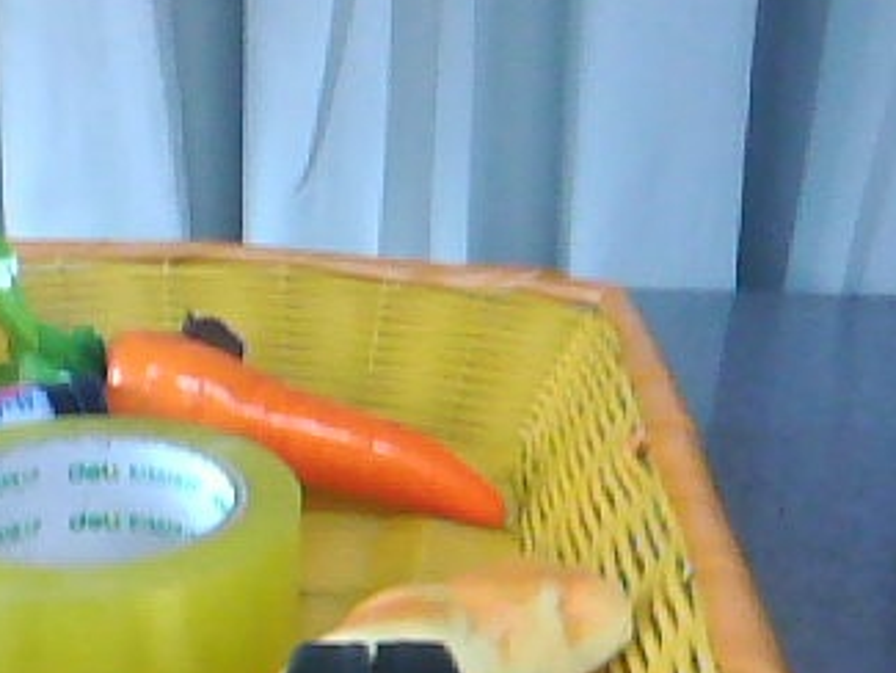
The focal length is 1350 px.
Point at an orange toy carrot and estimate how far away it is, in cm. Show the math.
Pixel: (166, 373)
Edges: (109, 359), (502, 505)
Apparent span = sqrt((502 - 109)^2 + (505 - 359)^2) = 419 px
Real span ≈ 13.7 cm
Depth = focal length * real span / apparent span = 1350 * 13.7 / 419 = 44.1 cm
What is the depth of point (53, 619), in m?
0.294
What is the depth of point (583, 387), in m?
0.483
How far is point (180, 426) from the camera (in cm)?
39.1
